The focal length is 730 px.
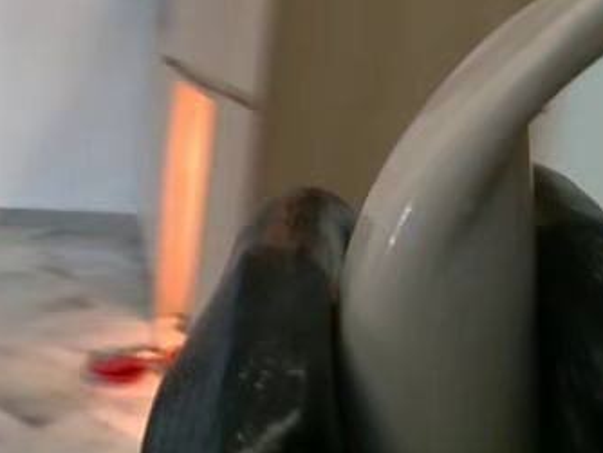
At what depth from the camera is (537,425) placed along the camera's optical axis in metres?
0.065

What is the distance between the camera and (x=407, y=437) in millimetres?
65

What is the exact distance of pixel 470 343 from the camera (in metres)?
0.064

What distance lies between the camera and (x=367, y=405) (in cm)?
6.6

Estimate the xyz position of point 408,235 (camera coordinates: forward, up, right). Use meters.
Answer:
(0.064, -0.001, 0.009)

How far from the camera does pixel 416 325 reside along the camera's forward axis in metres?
0.064

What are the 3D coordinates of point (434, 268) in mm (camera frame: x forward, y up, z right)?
(64, -4, 12)

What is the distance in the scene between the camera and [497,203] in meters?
0.066

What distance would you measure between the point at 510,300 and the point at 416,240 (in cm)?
1.0

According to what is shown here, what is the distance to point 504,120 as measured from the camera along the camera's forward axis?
6.4 cm

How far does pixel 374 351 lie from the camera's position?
0.065 m

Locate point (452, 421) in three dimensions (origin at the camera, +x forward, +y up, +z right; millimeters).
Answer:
(64, -17, 13)

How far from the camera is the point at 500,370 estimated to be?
6.4 cm
